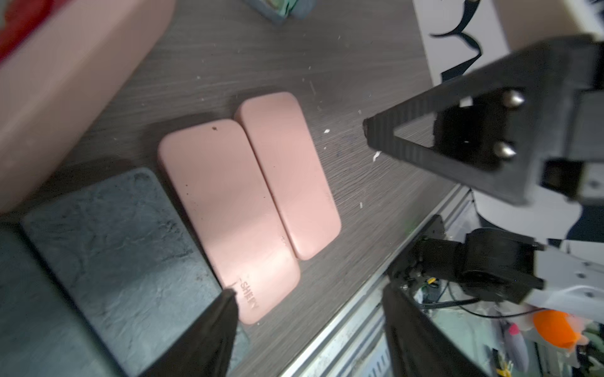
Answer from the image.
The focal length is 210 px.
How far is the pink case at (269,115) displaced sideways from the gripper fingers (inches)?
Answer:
Should be 1.4 inches left.
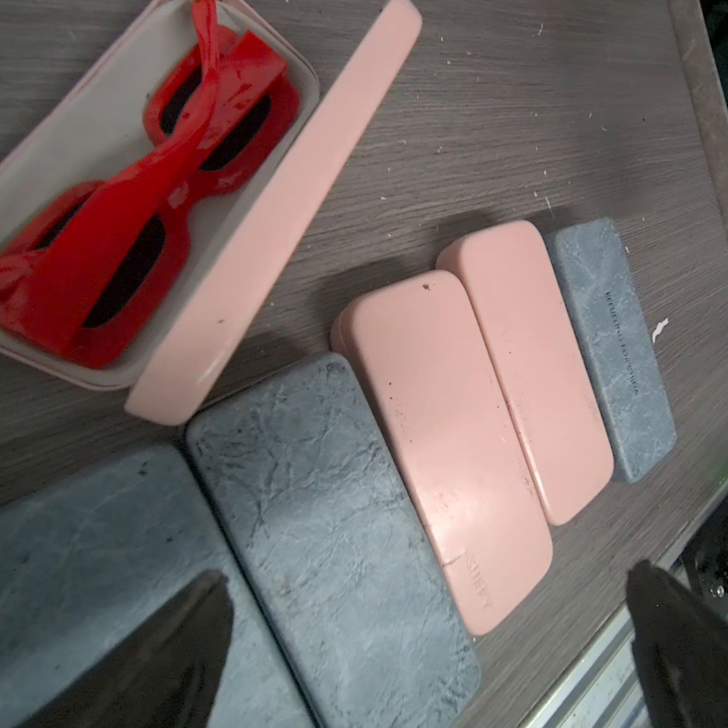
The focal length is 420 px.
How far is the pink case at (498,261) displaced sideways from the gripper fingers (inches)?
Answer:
Should be 1.6 inches right.
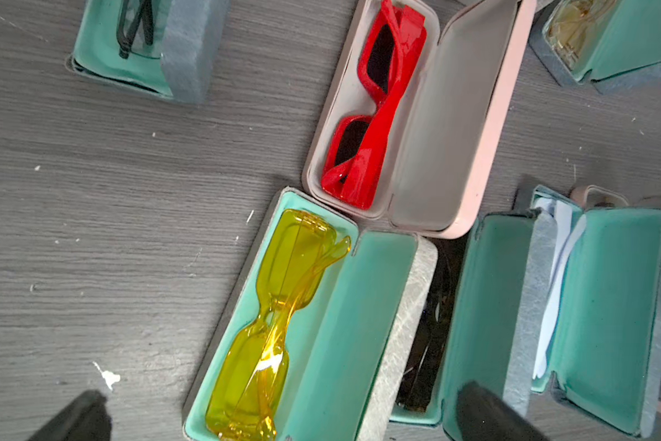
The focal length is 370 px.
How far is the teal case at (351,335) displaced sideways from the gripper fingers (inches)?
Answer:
Should be 1.8 inches right.
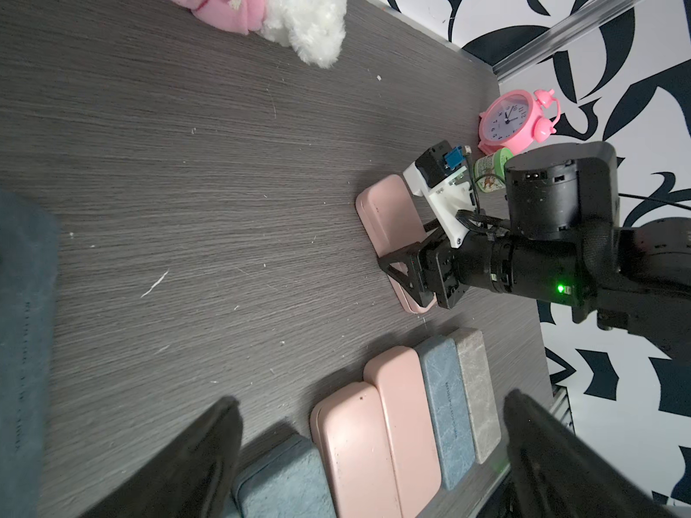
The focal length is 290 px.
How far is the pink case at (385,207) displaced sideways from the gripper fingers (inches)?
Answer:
Should be 0.8 inches right.
